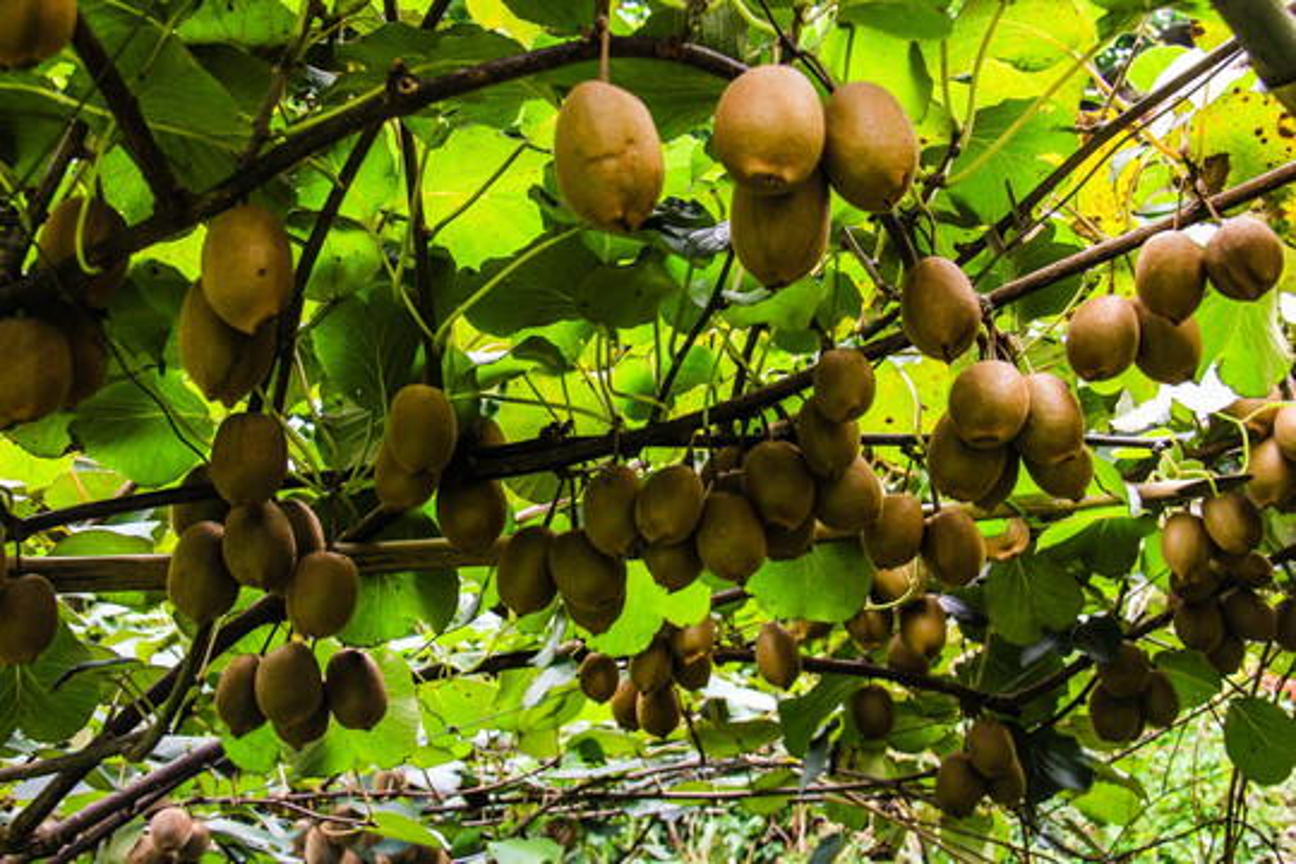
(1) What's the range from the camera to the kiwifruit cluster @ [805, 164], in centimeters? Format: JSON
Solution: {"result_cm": 73.9}
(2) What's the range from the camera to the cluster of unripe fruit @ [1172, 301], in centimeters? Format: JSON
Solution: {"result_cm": 95.8}
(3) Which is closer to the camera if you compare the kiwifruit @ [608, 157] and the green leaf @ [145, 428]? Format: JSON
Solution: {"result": "kiwifruit"}
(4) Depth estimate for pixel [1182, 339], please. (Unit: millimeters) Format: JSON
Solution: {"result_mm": 982}
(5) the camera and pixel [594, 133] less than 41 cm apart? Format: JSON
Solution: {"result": false}
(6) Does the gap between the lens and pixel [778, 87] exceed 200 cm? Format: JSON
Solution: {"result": false}
